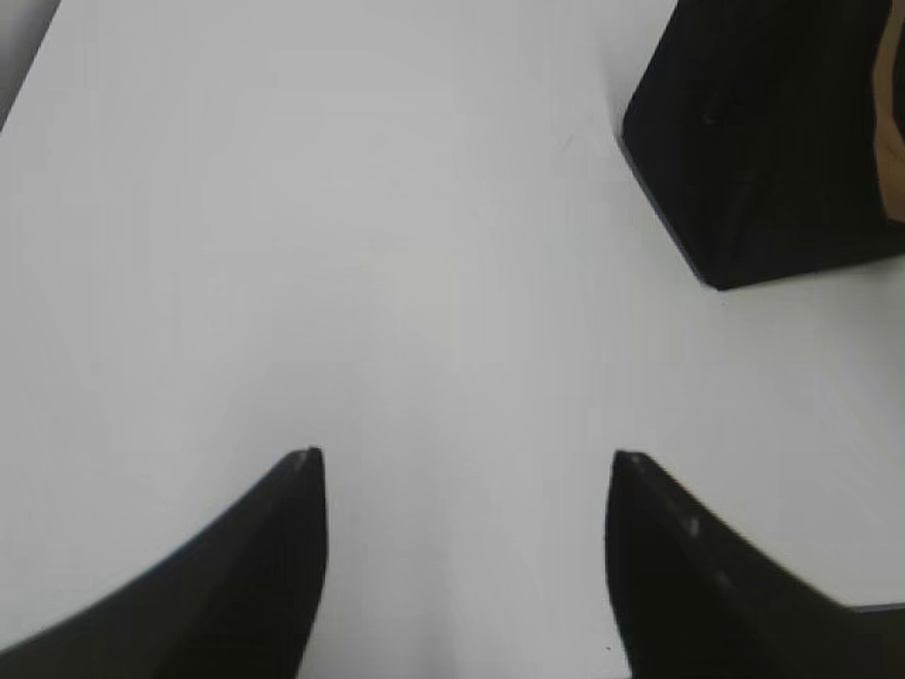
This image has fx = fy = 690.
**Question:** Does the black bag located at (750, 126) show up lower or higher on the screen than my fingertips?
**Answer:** Higher

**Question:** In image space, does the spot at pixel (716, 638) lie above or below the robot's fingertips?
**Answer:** Below

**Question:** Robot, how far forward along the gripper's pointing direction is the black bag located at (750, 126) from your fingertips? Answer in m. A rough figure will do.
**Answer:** Around 0.29 m

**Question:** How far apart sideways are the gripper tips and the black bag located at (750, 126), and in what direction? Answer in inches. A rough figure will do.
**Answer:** Right 6 in

